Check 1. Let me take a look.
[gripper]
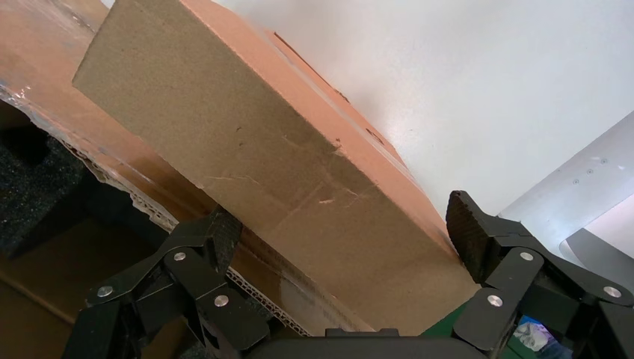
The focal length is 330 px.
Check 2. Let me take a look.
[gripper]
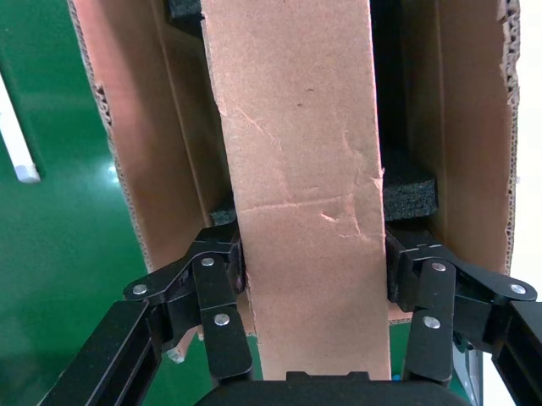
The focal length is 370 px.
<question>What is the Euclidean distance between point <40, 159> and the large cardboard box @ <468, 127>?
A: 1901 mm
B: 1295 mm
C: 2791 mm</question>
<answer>B: 1295 mm</answer>
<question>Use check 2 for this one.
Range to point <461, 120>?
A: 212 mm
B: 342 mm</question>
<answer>B: 342 mm</answer>
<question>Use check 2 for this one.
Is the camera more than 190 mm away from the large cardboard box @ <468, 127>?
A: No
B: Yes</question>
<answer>B: Yes</answer>
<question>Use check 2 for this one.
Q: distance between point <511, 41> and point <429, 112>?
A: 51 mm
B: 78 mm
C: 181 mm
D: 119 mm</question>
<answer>C: 181 mm</answer>
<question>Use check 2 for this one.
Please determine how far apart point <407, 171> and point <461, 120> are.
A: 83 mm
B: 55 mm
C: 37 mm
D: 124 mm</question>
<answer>D: 124 mm</answer>
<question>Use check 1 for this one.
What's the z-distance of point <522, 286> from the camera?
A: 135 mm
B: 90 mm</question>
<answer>B: 90 mm</answer>
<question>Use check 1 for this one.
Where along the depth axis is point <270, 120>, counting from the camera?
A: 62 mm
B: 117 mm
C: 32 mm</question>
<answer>B: 117 mm</answer>
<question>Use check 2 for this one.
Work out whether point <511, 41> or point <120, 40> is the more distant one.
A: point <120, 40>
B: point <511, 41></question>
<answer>A: point <120, 40></answer>
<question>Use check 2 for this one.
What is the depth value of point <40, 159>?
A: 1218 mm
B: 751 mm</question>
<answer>A: 1218 mm</answer>
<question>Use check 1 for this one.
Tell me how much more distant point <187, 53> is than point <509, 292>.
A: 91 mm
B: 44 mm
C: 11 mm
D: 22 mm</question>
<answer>D: 22 mm</answer>
